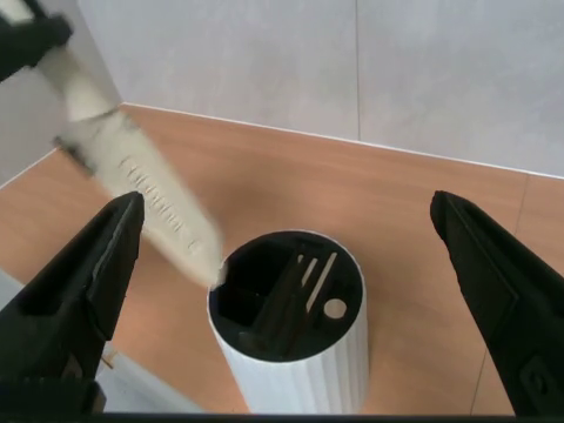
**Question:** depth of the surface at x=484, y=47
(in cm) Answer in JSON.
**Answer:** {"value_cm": 60}

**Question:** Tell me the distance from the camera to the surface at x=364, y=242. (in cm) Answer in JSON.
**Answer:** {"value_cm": 65}

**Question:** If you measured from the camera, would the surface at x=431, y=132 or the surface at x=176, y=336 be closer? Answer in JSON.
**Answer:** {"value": "surface at x=176, y=336"}

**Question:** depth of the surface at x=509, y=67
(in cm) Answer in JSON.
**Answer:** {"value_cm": 60}

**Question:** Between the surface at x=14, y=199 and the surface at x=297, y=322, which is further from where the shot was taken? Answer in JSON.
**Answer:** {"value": "surface at x=14, y=199"}

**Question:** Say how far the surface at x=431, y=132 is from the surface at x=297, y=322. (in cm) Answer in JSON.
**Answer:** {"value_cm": 54}

